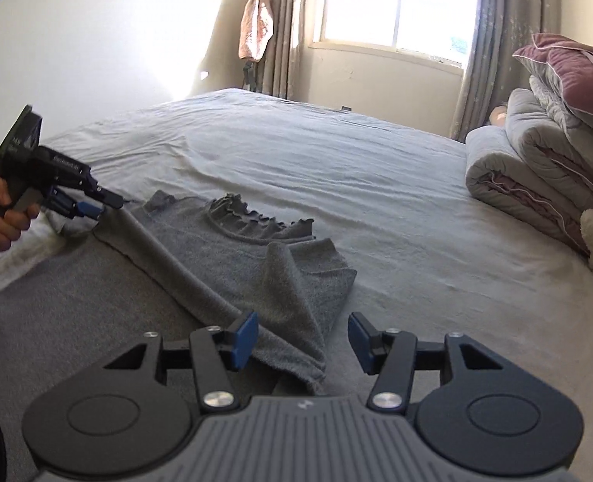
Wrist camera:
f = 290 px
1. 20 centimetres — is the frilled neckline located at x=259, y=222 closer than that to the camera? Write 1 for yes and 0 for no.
0
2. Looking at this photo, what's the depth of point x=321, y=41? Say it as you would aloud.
two hundred eleven centimetres
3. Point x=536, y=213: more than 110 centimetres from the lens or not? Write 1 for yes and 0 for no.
0
